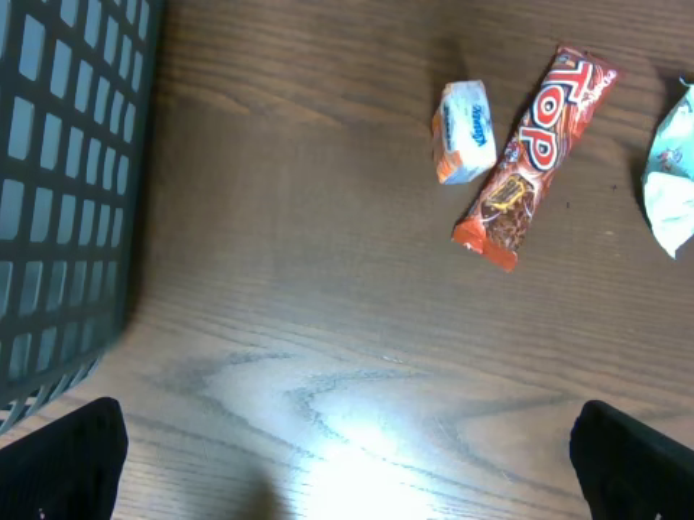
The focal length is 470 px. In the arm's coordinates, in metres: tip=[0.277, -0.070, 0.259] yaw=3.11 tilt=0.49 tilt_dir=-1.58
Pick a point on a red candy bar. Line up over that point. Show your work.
Red candy bar: at (490, 230)
Going straight down, the gripper lands at: (346, 318)
Offset right in the picture ≈ 0.103 m
Offset up in the picture ≈ 0.067 m
Picture right, in the arm's axes = (cos(yaw), sin(yaw)) = (cos(3.11), sin(3.11)) = (-1.000, 0.032)
Picture up, in the arm's axes = (-sin(yaw), cos(yaw)) = (-0.032, -1.000)
Move = offset right × picture right + offset up × picture up = 0.103 × (-1.000, 0.032) + 0.067 × (-0.032, -1.000) = (-0.105, -0.064) m
Goal = tip + move = (0.277, -0.070) + (-0.105, -0.064) = (0.172, -0.134) m
Distance to move = √((-0.105)² + (-0.064)²) = 0.123 m
Lined up already (within 0.02 m)? 0.123 ≥ 0.02, so no
